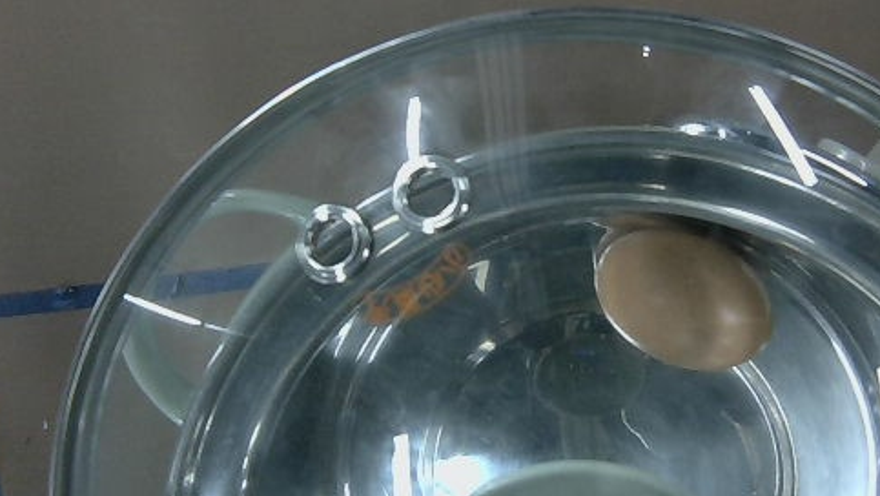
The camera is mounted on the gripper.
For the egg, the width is 42 millimetres.
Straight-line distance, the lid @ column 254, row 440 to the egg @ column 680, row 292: 131 millimetres.
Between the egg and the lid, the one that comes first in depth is the lid.
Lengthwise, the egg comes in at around 59 millimetres.
